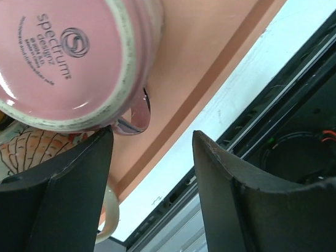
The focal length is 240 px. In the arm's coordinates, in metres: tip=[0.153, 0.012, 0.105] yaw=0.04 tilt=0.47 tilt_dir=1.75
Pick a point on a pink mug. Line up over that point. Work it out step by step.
Pink mug: at (56, 43)
Spot straight below the gripper: (162, 88)
Gap right in the image ≈ -0.036 m
Gap up in the image ≈ 0.059 m
Image right, in the arm's axes = (cos(yaw), sin(yaw)) = (cos(0.04), sin(0.04)) = (0.999, 0.040)
Image up, in the arm's axes = (-sin(yaw), cos(yaw)) = (-0.040, 0.999)
Move = gap right · image right + gap up · image up = -0.036 · (0.999, 0.040) + 0.059 · (-0.040, 0.999) = (-0.038, 0.058) m
New position = tip + move = (0.153, 0.012) + (-0.038, 0.058) = (0.115, 0.070) m
Length of the move = √((-0.038)² + 0.058²) = 0.069 m
Lined up before moving (within 0.02 m)? 0.069 ≥ 0.02, so no
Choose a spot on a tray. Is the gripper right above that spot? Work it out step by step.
Tray: at (222, 31)
Spot straight below the gripper: (162, 88)
Gap right in the image ≈ 0.050 m
Gap up in the image ≈ 0.053 m
Image right, in the arm's axes = (cos(yaw), sin(yaw)) = (cos(0.04), sin(0.04)) = (0.999, 0.040)
Image up, in the arm's axes = (-sin(yaw), cos(yaw)) = (-0.040, 0.999)
Move = gap right · image right + gap up · image up = 0.050 · (0.999, 0.040) + 0.053 · (-0.040, 0.999) = (0.048, 0.055) m
New position = tip + move = (0.153, 0.012) + (0.048, 0.055) = (0.201, 0.067) m
Length of the move = √(0.048² + 0.055²) = 0.073 m
Lined up (within 0.02 m)? 0.073 ≥ 0.02, so no
